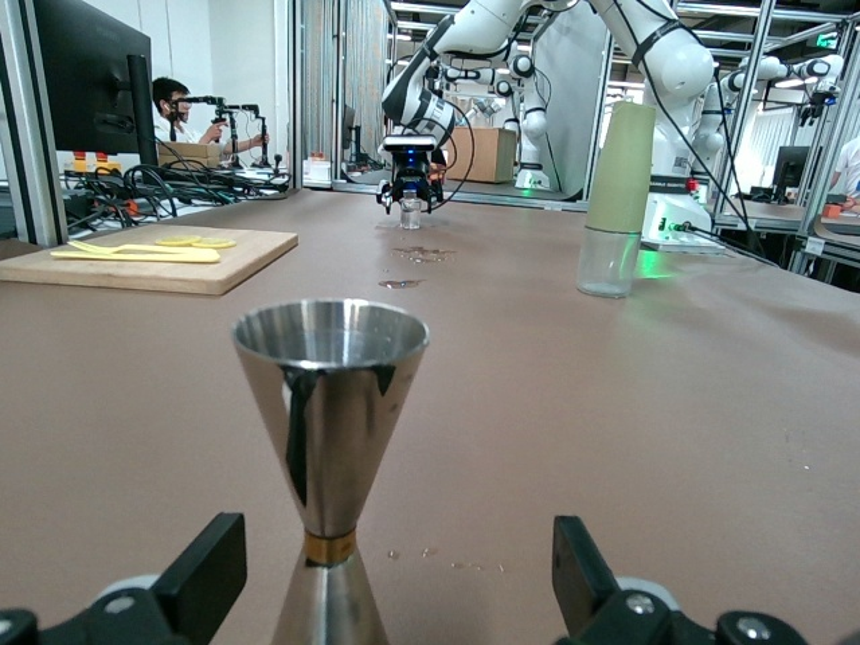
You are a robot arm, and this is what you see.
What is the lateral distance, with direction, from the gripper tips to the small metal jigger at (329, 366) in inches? left: 0.4
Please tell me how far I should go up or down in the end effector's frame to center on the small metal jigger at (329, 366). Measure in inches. up: 2.4
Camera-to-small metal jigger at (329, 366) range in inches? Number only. 4.1
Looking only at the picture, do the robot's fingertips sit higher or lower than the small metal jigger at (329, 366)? lower
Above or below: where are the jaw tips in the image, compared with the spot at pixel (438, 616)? above
